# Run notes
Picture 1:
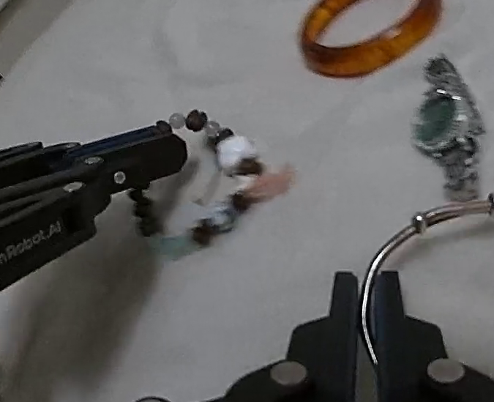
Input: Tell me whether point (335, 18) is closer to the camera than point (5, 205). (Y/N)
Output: N.
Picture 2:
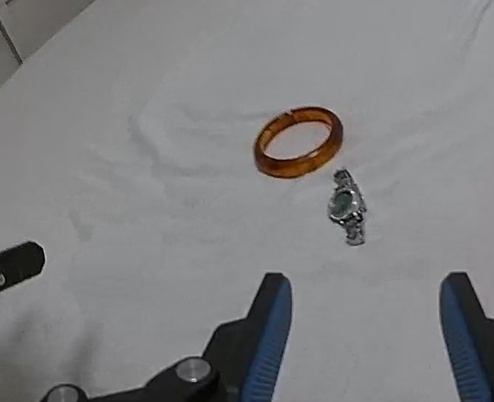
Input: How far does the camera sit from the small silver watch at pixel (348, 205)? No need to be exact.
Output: 29 centimetres.
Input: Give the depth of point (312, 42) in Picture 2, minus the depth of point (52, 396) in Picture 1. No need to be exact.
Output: 28 centimetres.
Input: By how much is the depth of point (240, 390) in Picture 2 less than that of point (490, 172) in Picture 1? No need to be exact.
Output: 5 centimetres.
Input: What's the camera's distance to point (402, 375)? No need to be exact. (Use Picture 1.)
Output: 8 centimetres.
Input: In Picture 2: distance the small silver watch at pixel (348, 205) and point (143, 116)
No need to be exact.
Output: 28 centimetres.
